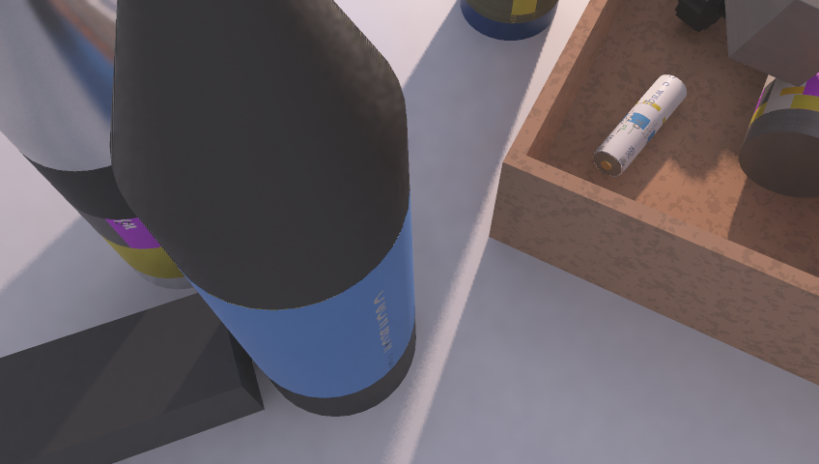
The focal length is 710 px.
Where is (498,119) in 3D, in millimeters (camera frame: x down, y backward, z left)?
(-64, -403, -51)

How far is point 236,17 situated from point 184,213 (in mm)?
50

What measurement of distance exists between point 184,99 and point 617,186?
28.7cm

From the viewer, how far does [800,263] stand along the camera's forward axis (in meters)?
0.358

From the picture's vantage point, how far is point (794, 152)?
0.345m

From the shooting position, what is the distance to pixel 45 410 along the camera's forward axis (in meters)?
0.290

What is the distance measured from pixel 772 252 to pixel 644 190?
7.0 centimetres

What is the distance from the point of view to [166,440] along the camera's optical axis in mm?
323

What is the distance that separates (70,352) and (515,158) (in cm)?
20.7

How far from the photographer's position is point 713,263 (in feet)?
0.954

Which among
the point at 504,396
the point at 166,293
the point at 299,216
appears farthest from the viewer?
the point at 166,293

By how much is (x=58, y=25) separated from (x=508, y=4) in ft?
0.833

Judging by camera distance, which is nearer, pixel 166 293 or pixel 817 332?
pixel 817 332

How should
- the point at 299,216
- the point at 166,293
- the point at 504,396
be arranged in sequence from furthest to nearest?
1. the point at 166,293
2. the point at 504,396
3. the point at 299,216

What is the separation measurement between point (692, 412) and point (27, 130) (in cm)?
30.1

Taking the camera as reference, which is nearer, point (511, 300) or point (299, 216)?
point (299, 216)

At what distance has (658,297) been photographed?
13.28 inches

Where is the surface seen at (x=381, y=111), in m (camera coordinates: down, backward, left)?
(-0.029, -0.167, 0.007)

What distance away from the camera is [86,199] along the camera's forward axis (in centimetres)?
27.6

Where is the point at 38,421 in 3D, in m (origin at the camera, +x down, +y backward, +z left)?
(0.077, -0.288, 0.152)

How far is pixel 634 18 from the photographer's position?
1.408 feet

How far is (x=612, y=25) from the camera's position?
16.82 inches

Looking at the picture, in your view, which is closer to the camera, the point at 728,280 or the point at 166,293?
the point at 728,280
